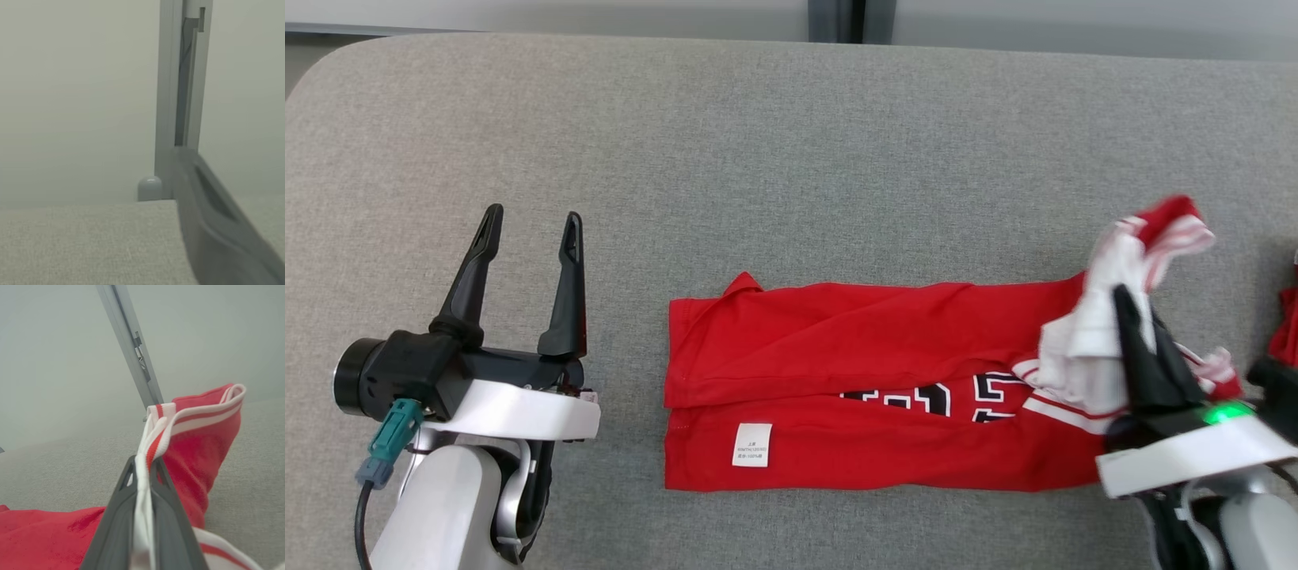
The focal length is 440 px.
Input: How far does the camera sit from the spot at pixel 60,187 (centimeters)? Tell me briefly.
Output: Roughly 73.9 cm from the viewpoint.
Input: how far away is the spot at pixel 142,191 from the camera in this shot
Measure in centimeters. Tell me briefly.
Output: Close to 76.0 cm.
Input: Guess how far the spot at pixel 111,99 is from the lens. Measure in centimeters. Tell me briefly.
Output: That's 69.2 cm.
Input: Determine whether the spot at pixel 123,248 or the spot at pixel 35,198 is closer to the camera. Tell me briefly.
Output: The spot at pixel 123,248 is nearer the lens.
